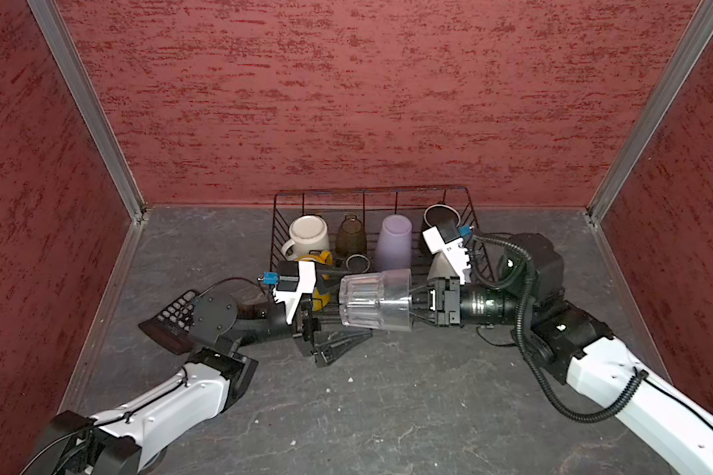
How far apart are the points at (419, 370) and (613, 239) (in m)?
0.67
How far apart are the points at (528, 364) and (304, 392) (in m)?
0.48
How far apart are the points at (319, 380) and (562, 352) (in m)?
0.51
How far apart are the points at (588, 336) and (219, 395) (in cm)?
45.7
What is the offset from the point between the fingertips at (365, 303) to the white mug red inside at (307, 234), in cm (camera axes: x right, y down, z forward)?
-11.1, -11.1, 37.2
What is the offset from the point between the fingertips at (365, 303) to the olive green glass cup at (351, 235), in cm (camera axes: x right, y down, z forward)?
-1.7, -10.9, 38.0
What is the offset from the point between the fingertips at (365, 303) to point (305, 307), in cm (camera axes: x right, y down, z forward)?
-8.4, 0.5, -1.0
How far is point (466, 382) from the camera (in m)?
0.94
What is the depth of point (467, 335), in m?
1.01
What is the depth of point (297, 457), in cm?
84.6
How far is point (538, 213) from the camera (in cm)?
124.8
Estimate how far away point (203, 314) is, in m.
0.60
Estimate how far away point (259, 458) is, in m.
0.85
